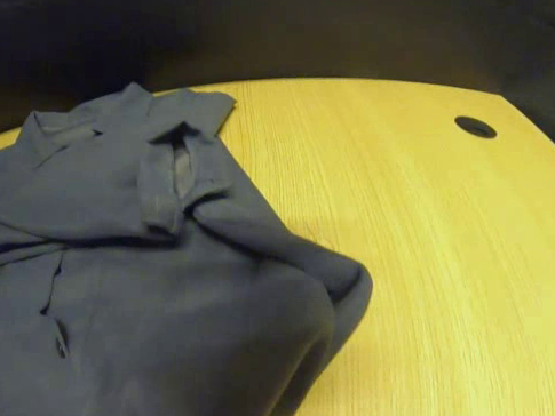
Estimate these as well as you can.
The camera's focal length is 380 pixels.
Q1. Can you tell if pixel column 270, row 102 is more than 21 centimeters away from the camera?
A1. Yes

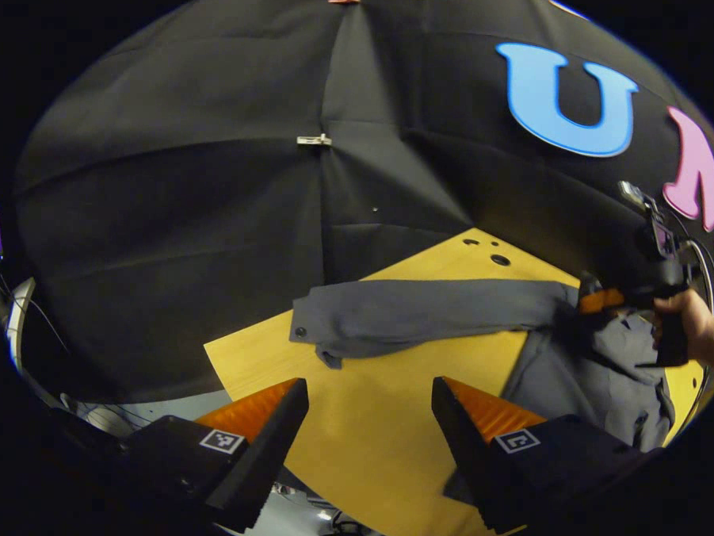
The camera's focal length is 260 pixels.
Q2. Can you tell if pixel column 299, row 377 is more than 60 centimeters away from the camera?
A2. No

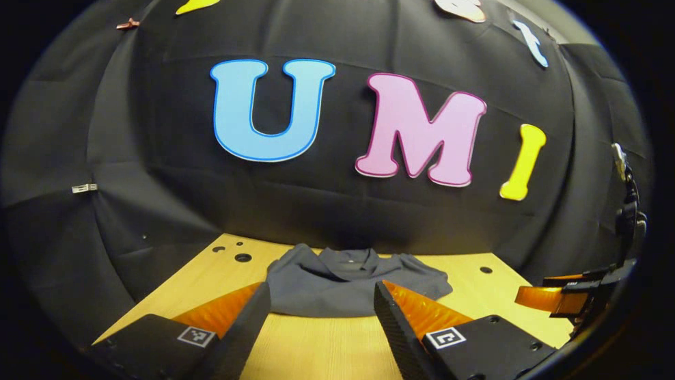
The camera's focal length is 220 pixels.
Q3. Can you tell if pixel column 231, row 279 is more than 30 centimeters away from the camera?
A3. Yes

